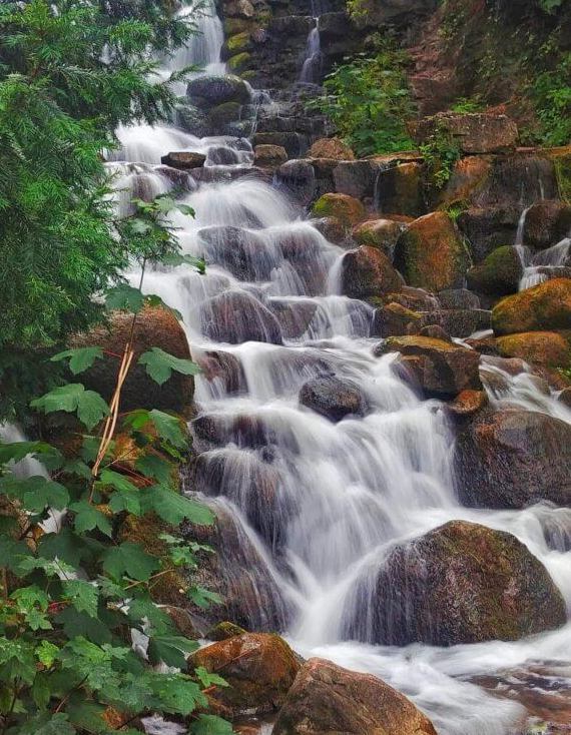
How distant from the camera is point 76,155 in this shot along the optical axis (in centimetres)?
333

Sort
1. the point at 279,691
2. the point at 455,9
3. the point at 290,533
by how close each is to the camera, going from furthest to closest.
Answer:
the point at 455,9, the point at 290,533, the point at 279,691

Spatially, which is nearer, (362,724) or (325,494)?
(362,724)

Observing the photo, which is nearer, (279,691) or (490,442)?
(279,691)

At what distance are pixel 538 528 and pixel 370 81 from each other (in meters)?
13.3

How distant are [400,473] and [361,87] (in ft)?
39.8

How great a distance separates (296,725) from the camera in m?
3.29

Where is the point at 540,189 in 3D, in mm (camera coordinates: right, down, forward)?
(4312, -3007, 12766)

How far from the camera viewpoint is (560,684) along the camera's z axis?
4418 mm

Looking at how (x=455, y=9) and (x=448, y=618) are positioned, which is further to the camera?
(x=455, y=9)

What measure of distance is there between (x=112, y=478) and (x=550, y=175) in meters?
11.8

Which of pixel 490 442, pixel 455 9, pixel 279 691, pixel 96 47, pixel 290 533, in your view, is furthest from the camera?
pixel 455 9

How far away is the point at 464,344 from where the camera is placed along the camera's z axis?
974 cm

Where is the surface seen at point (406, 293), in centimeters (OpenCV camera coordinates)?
(178, -109, 1114)

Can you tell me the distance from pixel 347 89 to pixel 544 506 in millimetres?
12647

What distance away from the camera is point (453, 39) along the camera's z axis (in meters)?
18.5

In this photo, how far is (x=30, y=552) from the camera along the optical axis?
9.32 feet

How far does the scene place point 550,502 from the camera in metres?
6.92

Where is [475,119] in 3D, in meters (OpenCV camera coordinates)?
(3.44, -4.50, 13.70)

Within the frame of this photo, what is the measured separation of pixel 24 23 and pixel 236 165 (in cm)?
1225

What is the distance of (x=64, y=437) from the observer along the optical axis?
19.4ft

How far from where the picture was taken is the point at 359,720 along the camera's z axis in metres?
3.30

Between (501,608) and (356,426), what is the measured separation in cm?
269
